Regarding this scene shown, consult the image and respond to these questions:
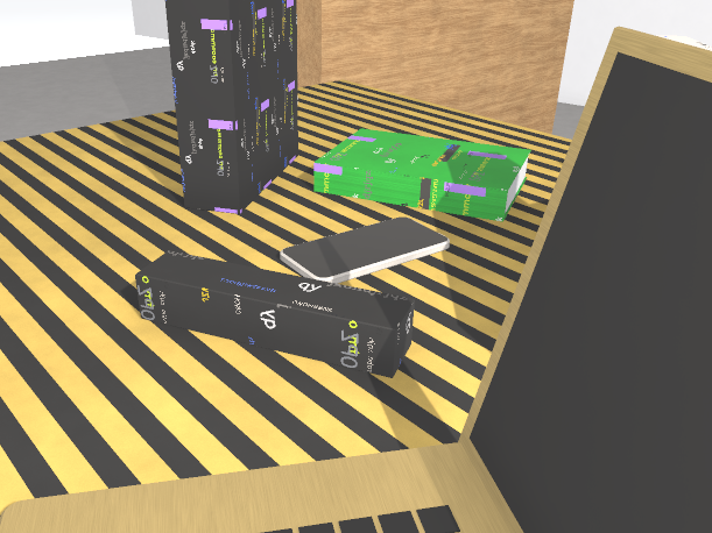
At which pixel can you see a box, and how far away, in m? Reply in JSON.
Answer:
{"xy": [279, 311], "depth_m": 0.457}

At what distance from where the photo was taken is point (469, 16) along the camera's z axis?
5.555 ft

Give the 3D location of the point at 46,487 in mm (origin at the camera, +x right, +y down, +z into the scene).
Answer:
(-160, 114, 353)

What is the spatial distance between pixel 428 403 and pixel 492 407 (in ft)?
0.267

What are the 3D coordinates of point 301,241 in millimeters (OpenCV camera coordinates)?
(-49, -22, 631)

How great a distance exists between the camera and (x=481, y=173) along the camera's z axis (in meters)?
0.707

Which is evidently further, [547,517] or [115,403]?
[115,403]

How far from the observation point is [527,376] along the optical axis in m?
0.325

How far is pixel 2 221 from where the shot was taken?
65.2 cm

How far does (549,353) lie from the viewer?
311 mm

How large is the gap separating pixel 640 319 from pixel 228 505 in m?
0.202

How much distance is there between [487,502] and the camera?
1.118 ft

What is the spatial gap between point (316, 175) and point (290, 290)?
284 millimetres

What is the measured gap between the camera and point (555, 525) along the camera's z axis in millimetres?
293

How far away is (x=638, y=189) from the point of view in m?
0.271

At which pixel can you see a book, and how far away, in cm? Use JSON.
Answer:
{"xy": [424, 172], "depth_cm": 70.7}

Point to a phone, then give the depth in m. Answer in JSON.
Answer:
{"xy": [364, 250], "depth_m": 0.598}

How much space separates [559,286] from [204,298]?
253mm
